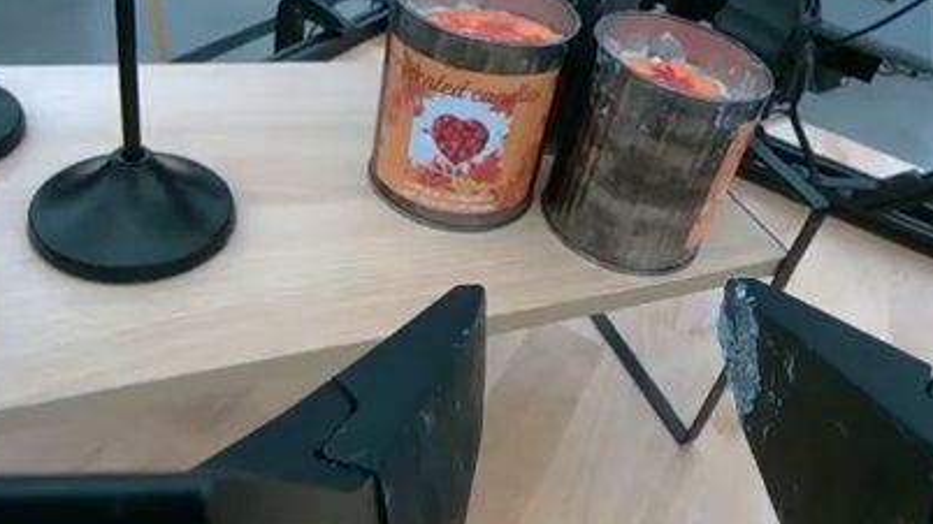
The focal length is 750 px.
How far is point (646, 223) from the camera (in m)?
0.310
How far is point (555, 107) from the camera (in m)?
0.317
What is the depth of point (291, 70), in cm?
39.6
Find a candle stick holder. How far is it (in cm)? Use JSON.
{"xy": [135, 207], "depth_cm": 26.2}
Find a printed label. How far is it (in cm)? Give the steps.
Location: (460, 137)
Edges: (382, 116), (539, 149)
Apparent size = sqrt((539 - 382)**2 + (149 - 116)**2) = 160 px
Real size ~ 6.5 cm
Distance = focal length * real size / apparent size = 750 * 6.5 / 160 = 30.5 cm
